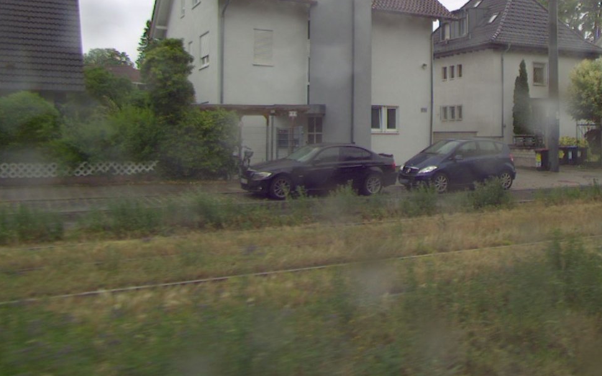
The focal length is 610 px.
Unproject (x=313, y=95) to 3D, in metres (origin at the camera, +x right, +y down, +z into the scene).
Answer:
(0.56, -3.72, 25.55)

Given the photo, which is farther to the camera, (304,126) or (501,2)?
(501,2)

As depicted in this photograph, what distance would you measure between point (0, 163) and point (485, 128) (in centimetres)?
2499

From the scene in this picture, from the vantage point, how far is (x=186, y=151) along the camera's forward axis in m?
19.5

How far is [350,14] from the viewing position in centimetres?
2511

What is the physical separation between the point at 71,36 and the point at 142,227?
55.8 ft

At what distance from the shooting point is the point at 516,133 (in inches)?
1302

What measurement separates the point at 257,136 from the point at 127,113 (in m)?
6.71

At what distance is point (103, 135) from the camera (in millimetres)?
18491

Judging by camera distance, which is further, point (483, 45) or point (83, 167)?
point (483, 45)

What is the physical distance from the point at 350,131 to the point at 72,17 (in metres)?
11.8

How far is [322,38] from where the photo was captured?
2518 centimetres

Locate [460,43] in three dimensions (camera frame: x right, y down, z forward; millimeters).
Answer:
(9589, -8330, 35368)

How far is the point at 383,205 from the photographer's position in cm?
1187

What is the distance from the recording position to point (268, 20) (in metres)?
25.5

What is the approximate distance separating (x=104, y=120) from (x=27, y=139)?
9.20 ft

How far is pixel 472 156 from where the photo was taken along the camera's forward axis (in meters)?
18.4

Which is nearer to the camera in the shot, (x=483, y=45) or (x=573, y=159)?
(x=573, y=159)

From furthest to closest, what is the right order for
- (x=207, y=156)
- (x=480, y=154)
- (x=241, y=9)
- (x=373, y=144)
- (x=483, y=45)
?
(x=483, y=45)
(x=373, y=144)
(x=241, y=9)
(x=207, y=156)
(x=480, y=154)

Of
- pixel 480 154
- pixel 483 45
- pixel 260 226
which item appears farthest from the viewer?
pixel 483 45

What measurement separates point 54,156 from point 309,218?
10.2 metres

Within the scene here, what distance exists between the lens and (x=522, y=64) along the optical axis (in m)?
34.5

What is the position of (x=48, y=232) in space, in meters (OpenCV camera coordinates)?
(-3.57, 0.59, 9.43)
